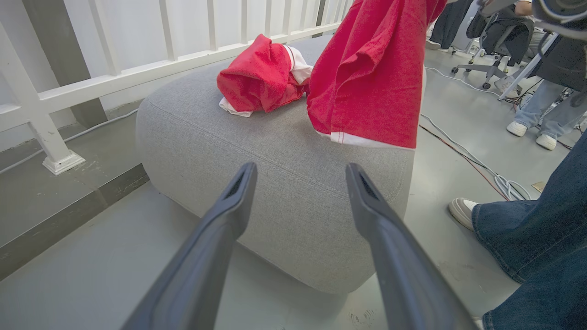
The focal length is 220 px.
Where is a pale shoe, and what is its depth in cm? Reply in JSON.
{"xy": [461, 212], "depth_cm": 72.0}
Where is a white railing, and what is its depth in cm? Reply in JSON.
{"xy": [115, 78], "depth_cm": 59.5}
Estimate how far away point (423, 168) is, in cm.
94.2
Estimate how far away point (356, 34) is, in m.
0.243
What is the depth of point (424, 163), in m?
0.971
